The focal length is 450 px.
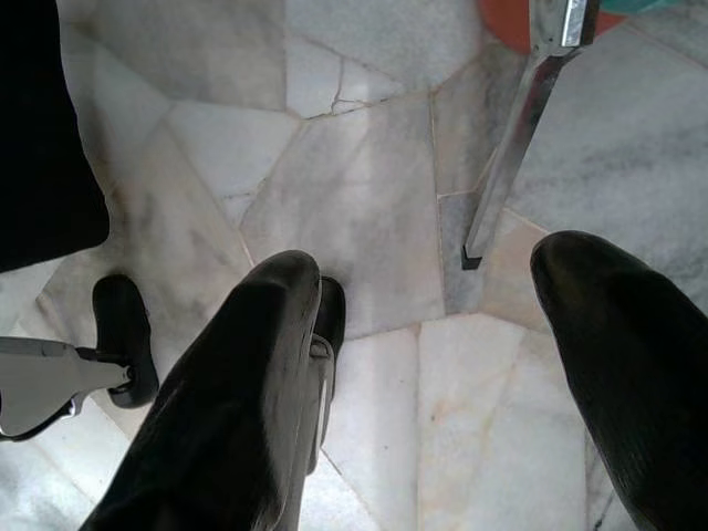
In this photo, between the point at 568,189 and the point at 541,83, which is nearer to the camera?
the point at 541,83

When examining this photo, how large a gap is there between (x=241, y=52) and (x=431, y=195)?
0.327 meters

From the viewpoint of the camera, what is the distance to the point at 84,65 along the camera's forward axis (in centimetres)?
62.2

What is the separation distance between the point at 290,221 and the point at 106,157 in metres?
0.275

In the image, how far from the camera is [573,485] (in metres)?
0.644

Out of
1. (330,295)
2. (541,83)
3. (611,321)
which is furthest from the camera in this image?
(330,295)

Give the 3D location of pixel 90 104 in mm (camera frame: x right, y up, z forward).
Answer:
(-370, 215, 625)

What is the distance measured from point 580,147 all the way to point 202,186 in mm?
525

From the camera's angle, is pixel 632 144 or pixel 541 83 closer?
pixel 541 83

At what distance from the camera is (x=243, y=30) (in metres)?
0.612

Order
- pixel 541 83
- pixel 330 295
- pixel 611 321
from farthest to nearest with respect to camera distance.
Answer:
1. pixel 330 295
2. pixel 541 83
3. pixel 611 321

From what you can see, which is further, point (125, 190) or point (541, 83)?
point (125, 190)

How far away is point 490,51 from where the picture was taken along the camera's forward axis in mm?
602

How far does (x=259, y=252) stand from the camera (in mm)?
634

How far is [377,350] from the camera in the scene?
636 millimetres

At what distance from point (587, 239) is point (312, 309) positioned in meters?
0.059

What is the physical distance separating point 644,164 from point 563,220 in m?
0.135

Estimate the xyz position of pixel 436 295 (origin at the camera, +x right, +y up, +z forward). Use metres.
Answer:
(0.116, -0.052, 0.628)

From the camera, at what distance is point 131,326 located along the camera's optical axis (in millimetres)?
612

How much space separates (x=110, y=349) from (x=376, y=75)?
20.31 inches

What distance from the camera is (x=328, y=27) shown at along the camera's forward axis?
0.607m

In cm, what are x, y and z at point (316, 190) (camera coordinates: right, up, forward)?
(-5.2, 9.4, 62.4)

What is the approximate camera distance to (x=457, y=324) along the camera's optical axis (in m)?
0.631
